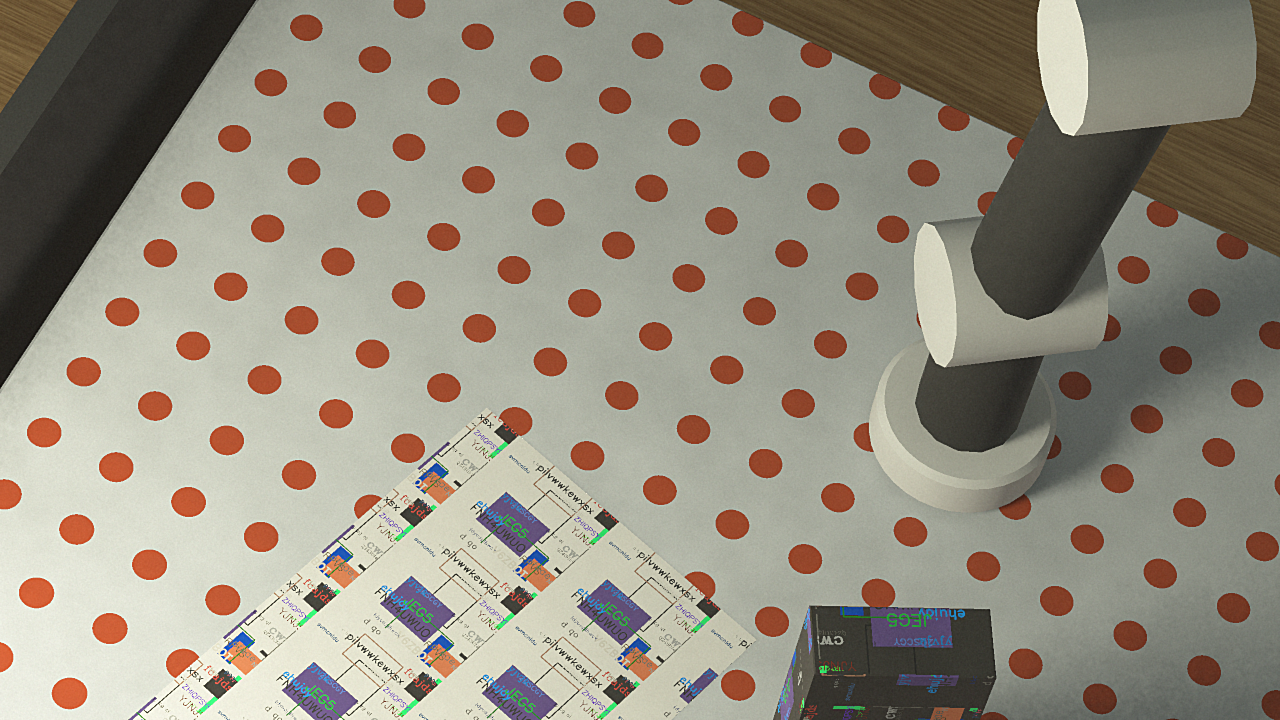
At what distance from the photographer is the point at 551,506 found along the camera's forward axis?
9.179 feet

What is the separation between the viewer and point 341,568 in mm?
2760

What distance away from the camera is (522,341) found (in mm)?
2853

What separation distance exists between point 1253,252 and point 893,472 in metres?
0.287

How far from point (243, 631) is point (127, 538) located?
8.7 centimetres

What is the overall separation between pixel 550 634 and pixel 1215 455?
416 mm

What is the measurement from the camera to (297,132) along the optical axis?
2910 mm

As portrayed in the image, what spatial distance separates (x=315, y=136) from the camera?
9.546 ft

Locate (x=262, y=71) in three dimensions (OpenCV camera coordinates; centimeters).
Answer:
(-22.5, -17.2, 292.9)

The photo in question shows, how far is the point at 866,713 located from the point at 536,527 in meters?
0.276

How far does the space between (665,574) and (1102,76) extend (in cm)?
51.4

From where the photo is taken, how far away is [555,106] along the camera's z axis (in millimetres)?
2942

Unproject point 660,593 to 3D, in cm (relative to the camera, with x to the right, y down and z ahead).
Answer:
(1.2, 13.2, 277.7)

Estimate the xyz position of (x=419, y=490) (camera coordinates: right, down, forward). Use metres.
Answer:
(-0.126, 0.074, 2.793)

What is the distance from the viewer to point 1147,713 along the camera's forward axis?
2776 mm

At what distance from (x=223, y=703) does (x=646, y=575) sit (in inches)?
10.01

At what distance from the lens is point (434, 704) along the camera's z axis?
2.723 m

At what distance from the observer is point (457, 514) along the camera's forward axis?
2.788m
